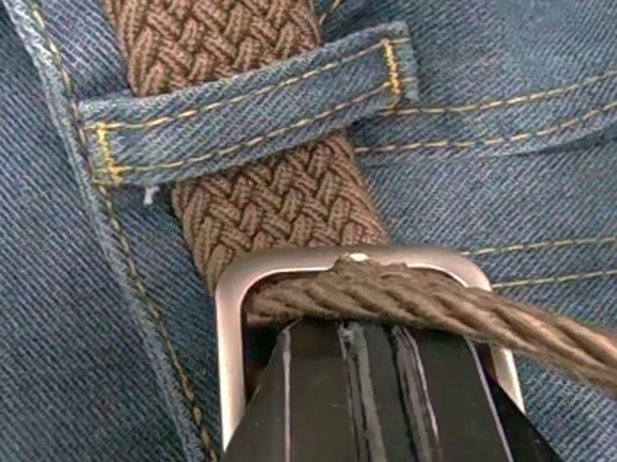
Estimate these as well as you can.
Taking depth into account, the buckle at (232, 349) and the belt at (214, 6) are 0.052 m apart.
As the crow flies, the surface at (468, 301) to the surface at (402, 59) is 0.050 m.
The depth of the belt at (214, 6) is 0.104 m.
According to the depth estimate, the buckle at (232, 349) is 0.083 m from the camera.
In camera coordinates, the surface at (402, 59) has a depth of 0.112 m.
